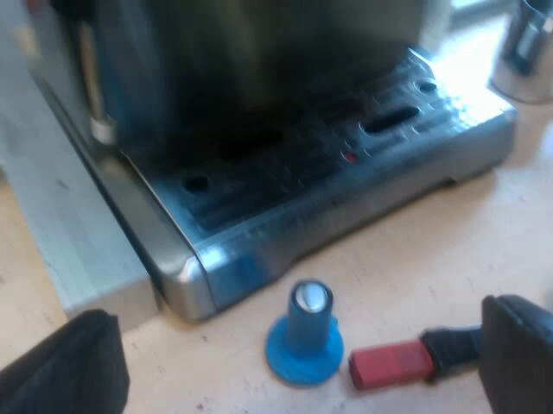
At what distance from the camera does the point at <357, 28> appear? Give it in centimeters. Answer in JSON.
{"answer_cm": 44.6}
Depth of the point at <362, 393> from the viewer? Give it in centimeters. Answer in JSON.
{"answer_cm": 32.8}
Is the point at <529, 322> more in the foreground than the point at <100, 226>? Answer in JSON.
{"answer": true}
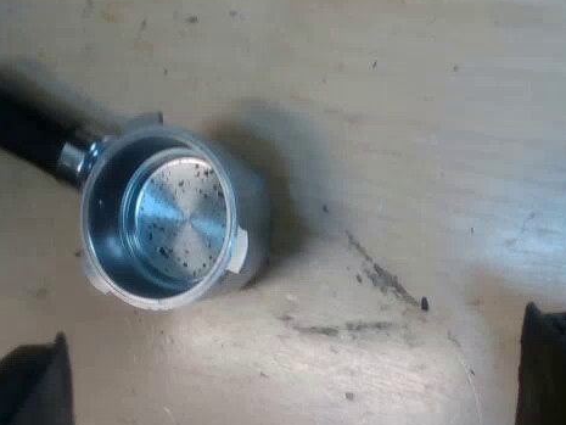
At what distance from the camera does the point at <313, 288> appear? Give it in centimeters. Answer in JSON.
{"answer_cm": 25.6}
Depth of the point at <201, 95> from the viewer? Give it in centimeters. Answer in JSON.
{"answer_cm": 28.0}
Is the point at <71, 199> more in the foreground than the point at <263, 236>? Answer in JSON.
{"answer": false}
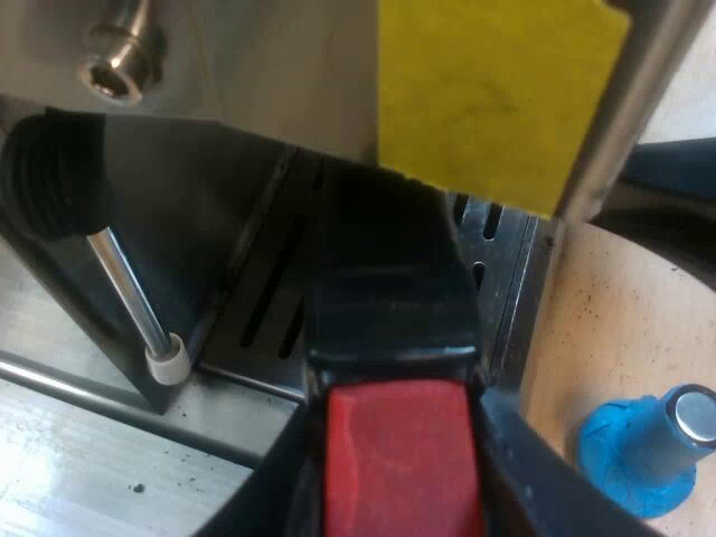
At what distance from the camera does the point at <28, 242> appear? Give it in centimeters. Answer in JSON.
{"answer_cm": 16.6}
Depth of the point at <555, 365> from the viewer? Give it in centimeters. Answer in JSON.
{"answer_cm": 32.5}
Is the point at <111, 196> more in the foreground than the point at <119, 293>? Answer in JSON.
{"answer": true}
